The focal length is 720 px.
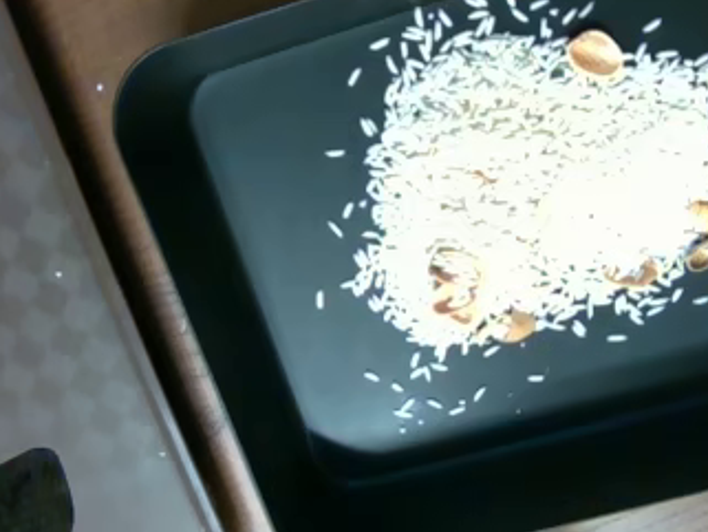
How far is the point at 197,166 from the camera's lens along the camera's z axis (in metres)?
0.252

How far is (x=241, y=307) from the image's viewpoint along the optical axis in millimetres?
263

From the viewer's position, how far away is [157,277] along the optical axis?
272mm

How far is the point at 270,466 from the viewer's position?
0.256 meters

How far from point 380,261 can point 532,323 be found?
6.0 centimetres

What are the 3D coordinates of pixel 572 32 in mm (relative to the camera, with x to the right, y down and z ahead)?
(72, -77, 228)

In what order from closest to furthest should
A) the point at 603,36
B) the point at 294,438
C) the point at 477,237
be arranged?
the point at 603,36 < the point at 477,237 < the point at 294,438

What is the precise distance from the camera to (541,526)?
0.237 m

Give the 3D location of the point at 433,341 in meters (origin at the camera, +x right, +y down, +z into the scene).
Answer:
(0.030, 0.028, 0.264)

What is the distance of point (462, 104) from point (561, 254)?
6.3cm

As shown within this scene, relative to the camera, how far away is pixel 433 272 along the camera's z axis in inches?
10.09

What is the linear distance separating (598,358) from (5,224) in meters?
0.223

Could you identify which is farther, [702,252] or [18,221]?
[18,221]

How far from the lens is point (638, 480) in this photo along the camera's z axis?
0.241 meters

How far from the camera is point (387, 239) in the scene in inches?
10.03

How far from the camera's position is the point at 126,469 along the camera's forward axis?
0.294 metres

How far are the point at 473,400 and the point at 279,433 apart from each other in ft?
0.241

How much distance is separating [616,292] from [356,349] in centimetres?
9.7

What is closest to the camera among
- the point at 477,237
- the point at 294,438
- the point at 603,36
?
the point at 603,36

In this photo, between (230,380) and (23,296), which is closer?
(230,380)

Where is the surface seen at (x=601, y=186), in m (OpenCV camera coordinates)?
(0.086, -0.027, 0.241)

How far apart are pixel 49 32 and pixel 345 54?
0.102 m
